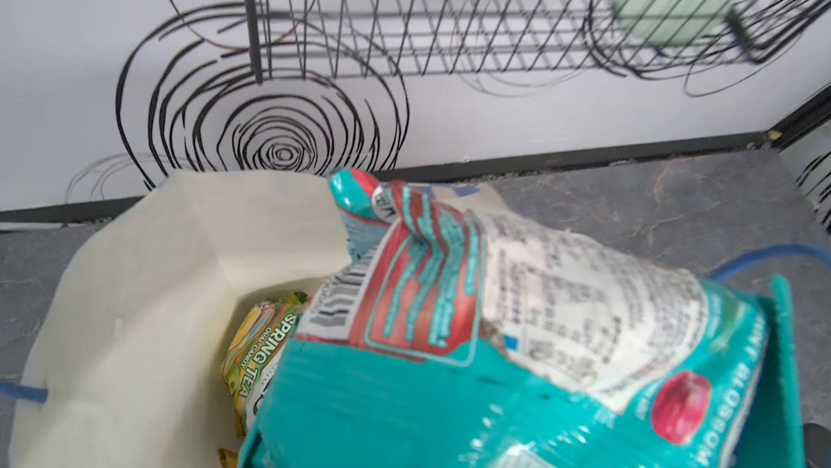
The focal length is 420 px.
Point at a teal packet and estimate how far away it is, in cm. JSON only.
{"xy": [509, 403], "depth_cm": 7.9}
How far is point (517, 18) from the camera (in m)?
0.403
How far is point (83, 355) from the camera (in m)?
0.175
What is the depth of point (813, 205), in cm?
63.8
